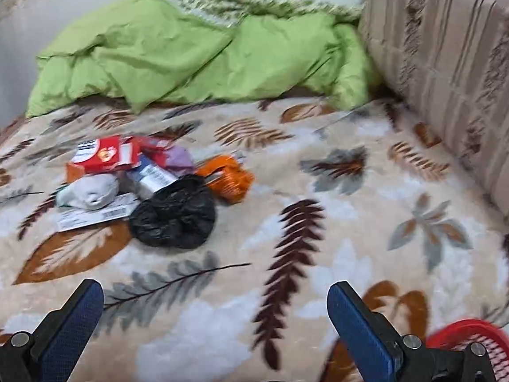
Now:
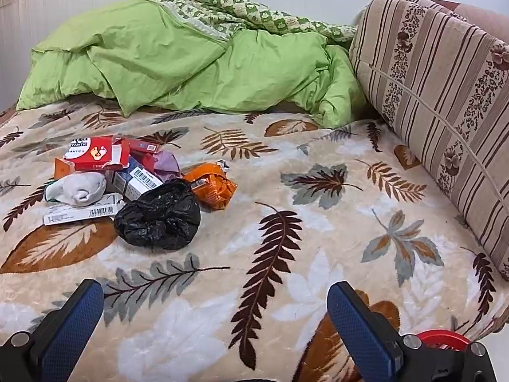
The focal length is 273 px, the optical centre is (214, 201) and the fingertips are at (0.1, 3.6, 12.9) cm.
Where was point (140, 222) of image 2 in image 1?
[153, 222]
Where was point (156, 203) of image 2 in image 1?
[169, 201]
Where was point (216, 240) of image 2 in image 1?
[235, 236]
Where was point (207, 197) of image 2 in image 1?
[223, 191]
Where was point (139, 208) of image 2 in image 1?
[151, 207]
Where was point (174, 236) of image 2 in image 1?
[190, 234]
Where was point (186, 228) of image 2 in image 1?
[202, 225]
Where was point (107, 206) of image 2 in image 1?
[120, 208]
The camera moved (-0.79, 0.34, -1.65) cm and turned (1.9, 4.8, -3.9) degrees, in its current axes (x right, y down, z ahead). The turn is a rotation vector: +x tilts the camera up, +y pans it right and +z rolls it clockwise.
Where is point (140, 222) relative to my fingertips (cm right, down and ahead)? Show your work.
In image 1: (153, 222)
Lens distortion: too large to triangulate
Depth ≈ 30.4 cm
Right of the camera ≈ -8.6 cm
Down from the camera ≈ 2.3 cm
Offset = (right, down, depth) − fingertips = (-8.6, 2.3, 30.4) − (0.1, 3.6, 12.9) = (-8.7, -1.3, 17.5) cm
Between the fingers? no
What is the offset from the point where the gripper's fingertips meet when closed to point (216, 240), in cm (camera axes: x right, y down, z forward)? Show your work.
In image 1: (235, 236)
Lens distortion: small
With the camera's turn undone = (235, 236) rotated by (-1.9, -4.8, 3.9) degrees = (209, 246)
Parallax in x = 209 − 216 = -7 px, too small to triangulate
Depth ≈ 34.5 cm
Right of the camera = (x − centre x) × depth ÷ focal length = (216 − 214) × 34.5 ÷ 273 = 0.3 cm
Down from the camera = (y − centre y) × depth ÷ focal length = (240 − 201) × 34.5 ÷ 273 = 4.9 cm
Offset = (right, down, depth) − fingertips = (0.3, 4.9, 34.5) − (0.1, 3.6, 12.9) = (0.2, 1.3, 21.6) cm
Between the fingers? no
